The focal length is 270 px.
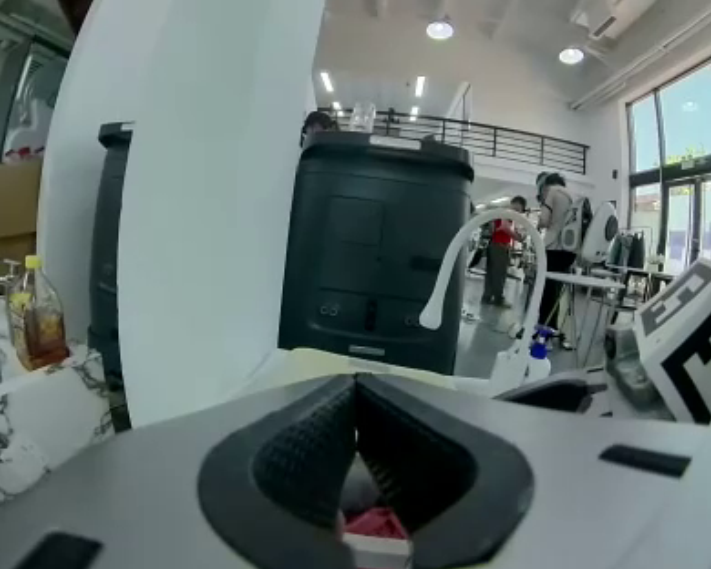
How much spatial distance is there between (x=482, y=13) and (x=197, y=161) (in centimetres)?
630.6

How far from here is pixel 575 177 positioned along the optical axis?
4.659 meters

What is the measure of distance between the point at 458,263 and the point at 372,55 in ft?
19.490

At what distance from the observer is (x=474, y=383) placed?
523 mm

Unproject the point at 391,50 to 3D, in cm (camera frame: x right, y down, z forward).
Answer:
(77.7, -475.6, 436.8)

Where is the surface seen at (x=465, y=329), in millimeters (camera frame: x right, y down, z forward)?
(1011, 430, 2483)

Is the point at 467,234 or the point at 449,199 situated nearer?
the point at 467,234

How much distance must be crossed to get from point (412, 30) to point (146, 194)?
6.373 meters

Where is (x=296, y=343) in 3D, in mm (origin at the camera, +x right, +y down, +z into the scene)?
(-166, 171, 777)

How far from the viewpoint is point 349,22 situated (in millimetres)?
4165

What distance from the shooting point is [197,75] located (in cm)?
29.5

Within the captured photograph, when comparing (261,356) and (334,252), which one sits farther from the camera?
(334,252)

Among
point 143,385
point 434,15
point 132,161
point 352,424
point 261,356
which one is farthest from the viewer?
point 434,15

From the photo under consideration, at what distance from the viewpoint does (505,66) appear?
420.0cm

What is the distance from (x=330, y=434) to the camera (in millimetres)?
93

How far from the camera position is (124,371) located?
401mm

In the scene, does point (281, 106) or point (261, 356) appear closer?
point (281, 106)

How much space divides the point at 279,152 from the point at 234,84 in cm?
15.3

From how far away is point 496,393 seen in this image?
45.3 cm

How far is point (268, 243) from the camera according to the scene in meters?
0.482

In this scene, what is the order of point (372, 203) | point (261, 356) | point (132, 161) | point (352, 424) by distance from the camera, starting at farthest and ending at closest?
point (372, 203) → point (261, 356) → point (132, 161) → point (352, 424)

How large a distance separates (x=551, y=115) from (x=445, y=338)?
6.530 meters

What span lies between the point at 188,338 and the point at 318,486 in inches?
15.12
